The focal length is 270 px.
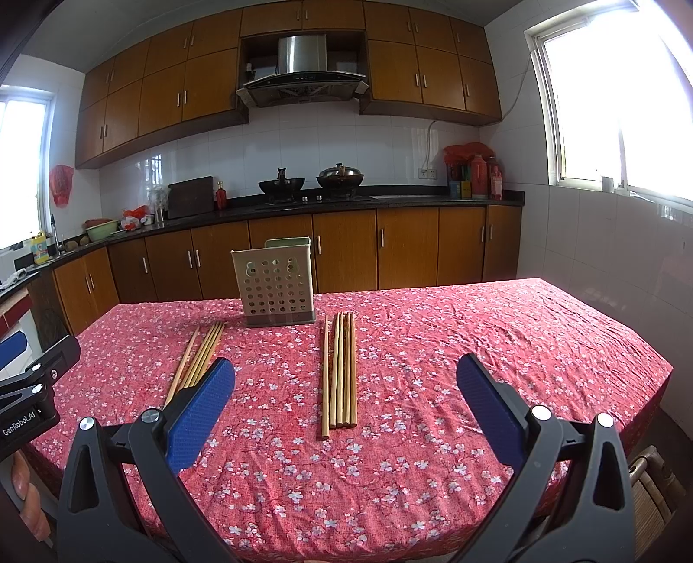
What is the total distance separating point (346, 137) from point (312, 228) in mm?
918

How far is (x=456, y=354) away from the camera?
1.149 ft

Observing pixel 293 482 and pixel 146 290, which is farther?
pixel 146 290

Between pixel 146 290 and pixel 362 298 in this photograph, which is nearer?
pixel 362 298

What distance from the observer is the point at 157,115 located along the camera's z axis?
1.265 metres

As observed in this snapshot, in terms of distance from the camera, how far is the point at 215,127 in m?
1.642

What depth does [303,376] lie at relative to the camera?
0.327 metres

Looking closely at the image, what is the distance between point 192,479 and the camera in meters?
0.166

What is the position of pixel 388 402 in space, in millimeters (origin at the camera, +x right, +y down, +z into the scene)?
(48, 137, 278)

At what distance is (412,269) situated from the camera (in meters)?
1.686

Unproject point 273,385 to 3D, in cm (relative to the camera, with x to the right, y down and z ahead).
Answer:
(-9.1, 13.1, 31.0)

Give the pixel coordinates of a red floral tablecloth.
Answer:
(477,347)

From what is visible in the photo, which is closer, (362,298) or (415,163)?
(362,298)

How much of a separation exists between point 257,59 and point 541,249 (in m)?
2.622

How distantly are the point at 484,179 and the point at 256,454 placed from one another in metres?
2.105

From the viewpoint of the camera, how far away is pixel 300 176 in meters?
1.926

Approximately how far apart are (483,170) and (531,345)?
1803mm

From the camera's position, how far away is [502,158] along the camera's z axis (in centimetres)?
176.4
